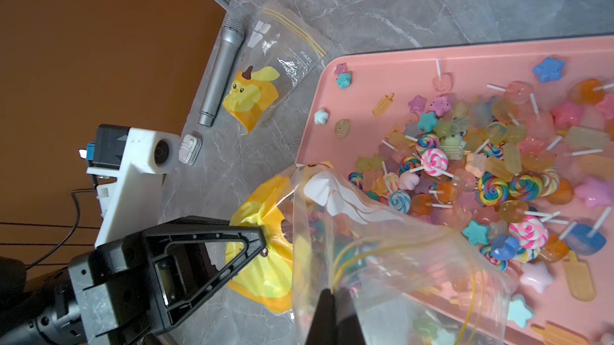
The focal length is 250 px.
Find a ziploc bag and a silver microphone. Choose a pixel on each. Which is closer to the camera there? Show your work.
Ziploc bag: pixel (284, 48), depth ≈ 43.7 cm
Silver microphone: pixel (231, 32), depth ≈ 55.3 cm
Depths: 43.7 < 55.3
Answer: ziploc bag
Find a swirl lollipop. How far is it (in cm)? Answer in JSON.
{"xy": [492, 186], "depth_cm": 24.1}
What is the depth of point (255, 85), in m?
0.42
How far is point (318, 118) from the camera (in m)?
0.39
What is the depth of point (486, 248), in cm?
24.0
